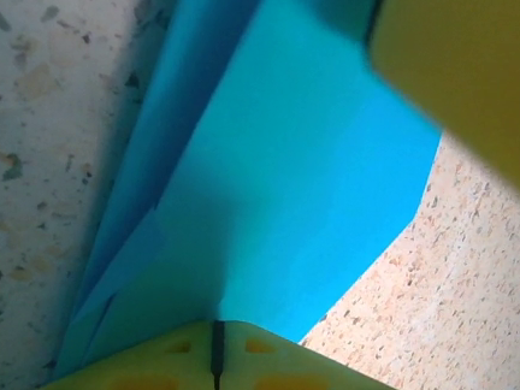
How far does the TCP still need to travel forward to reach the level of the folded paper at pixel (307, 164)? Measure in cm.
Still 1.7 cm.
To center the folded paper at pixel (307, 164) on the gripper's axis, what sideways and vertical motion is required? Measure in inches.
The alignment correction needed for the folded paper at pixel (307, 164) in the gripper's frame is 0.7 in right and 1.3 in up.
